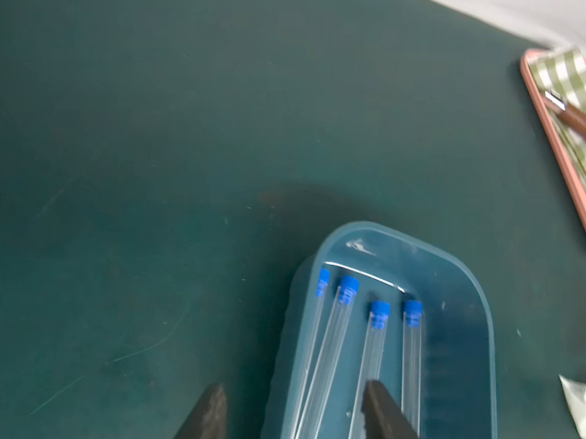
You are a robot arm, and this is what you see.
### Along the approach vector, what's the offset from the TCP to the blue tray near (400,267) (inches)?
7.4

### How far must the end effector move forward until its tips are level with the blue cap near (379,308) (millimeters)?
167

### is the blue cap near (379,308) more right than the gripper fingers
Yep

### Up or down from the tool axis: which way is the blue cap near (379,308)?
down

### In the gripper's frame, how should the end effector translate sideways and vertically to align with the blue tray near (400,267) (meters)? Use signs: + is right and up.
0.093, -0.091

